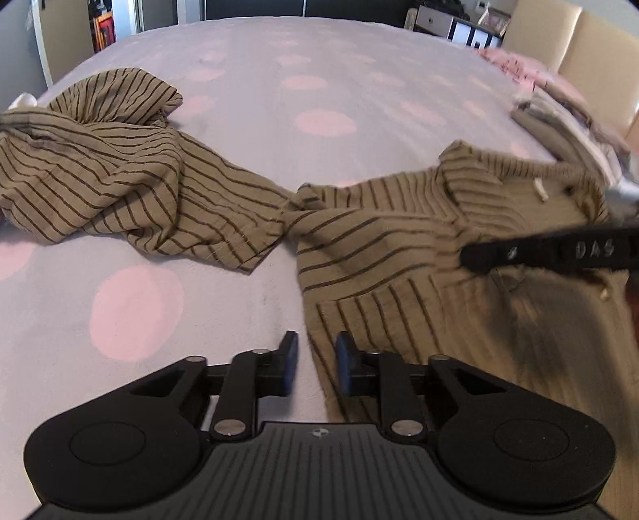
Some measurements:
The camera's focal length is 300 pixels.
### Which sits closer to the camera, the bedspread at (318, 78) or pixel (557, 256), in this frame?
Pixel (557, 256)

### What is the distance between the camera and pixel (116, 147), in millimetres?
215 mm

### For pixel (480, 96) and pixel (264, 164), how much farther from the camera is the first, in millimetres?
269 mm

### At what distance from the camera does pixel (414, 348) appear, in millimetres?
151 mm

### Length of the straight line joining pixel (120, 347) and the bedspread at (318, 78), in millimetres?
472 mm

